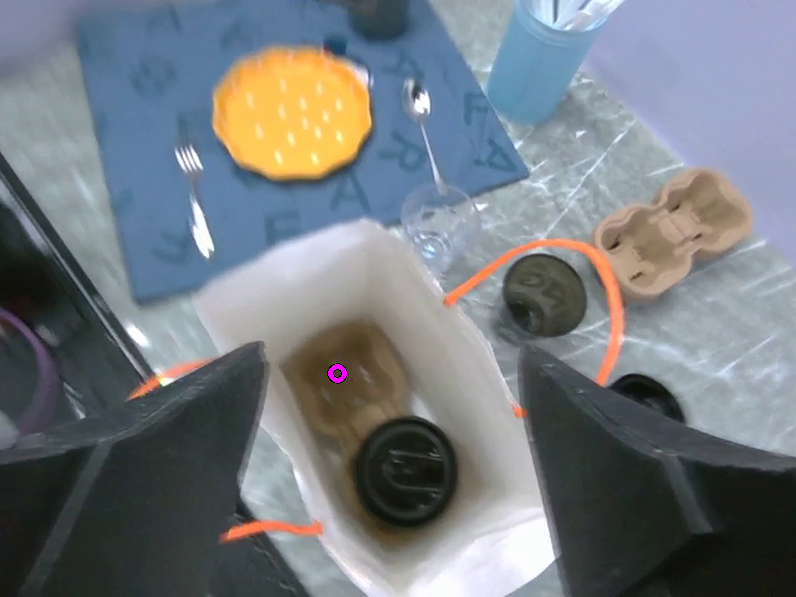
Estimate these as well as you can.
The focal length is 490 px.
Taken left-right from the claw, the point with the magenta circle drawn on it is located 0.07m left.
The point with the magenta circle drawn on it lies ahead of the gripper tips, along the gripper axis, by 0.19m.
